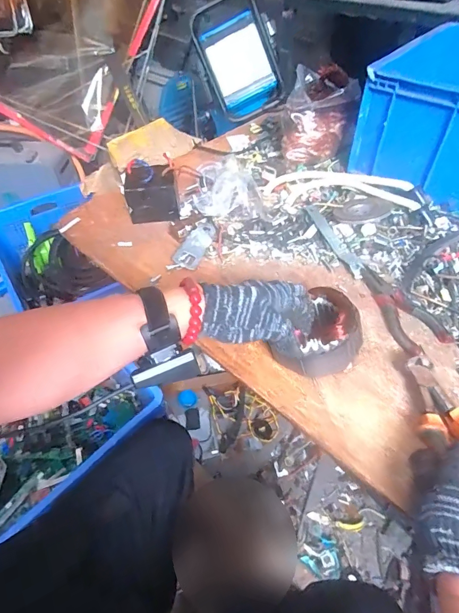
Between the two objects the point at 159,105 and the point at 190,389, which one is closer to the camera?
the point at 190,389

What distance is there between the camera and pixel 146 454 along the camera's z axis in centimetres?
59.6

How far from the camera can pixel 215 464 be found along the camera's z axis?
110.3cm

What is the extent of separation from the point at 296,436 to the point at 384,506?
29.8 cm

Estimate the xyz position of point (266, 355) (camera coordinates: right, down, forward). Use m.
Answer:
(0.047, 0.062, 0.472)

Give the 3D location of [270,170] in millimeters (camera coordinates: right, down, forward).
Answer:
(77, -256, 710)

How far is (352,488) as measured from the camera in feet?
3.452

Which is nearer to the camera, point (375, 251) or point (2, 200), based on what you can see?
point (375, 251)

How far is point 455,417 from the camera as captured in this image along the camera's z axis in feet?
1.292

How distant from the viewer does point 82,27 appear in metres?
1.497

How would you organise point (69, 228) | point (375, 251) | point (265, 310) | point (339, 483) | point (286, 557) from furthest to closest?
1. point (339, 483)
2. point (286, 557)
3. point (69, 228)
4. point (375, 251)
5. point (265, 310)

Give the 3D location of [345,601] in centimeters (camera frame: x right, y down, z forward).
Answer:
(14.6, 37.3, 47.3)

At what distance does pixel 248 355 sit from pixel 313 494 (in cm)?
77.9

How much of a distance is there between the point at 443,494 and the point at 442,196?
505 mm

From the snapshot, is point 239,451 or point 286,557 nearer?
point 286,557

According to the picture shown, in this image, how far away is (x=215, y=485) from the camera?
1082 mm

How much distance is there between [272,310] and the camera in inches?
14.98

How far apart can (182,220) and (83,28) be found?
1.387m

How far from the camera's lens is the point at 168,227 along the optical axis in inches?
25.42

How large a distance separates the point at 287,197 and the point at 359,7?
69.7 cm

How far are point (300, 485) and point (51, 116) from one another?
161.9 cm

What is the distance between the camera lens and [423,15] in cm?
95.0

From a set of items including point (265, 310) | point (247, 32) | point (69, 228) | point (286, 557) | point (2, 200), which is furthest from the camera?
point (2, 200)
